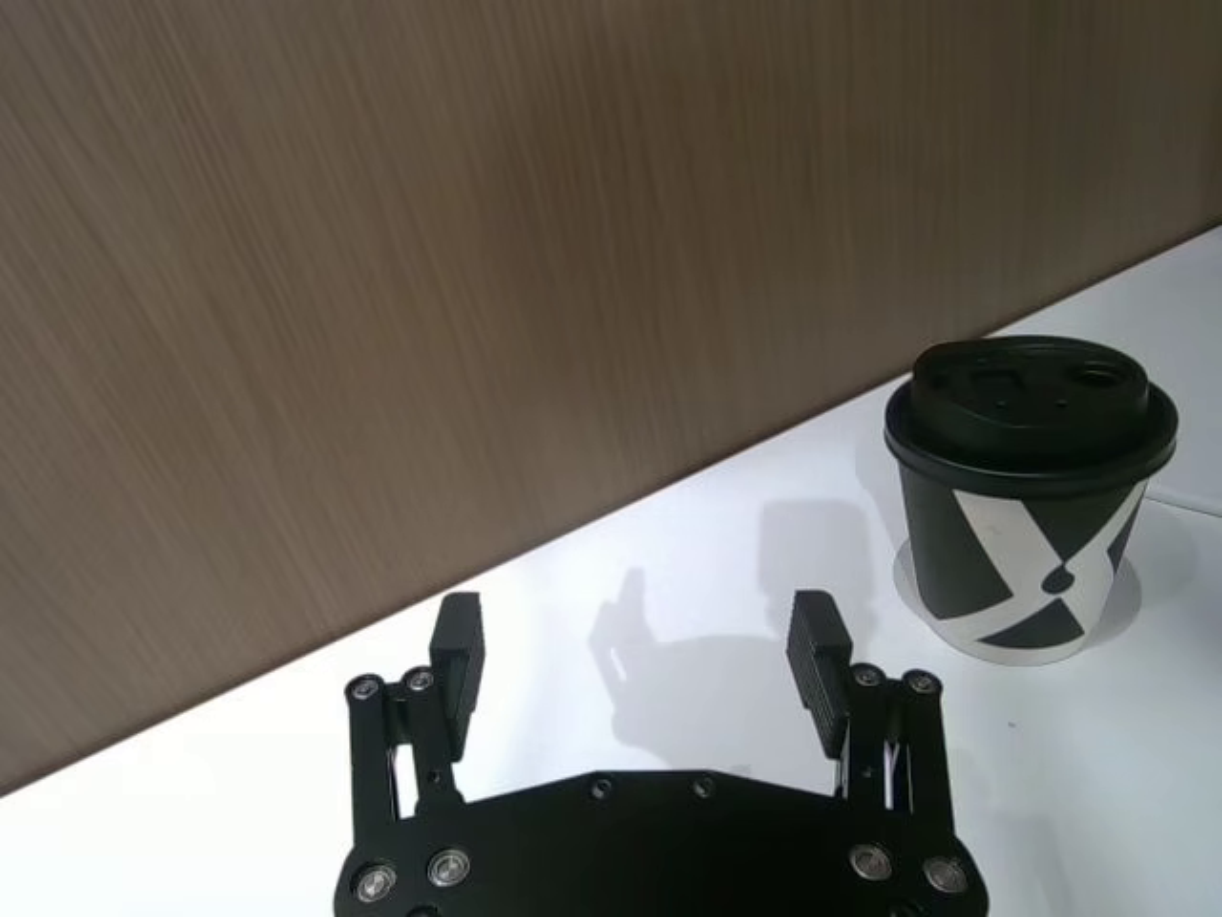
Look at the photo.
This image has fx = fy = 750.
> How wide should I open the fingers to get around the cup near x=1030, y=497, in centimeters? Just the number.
8.5
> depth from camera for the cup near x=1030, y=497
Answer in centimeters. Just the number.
22.6
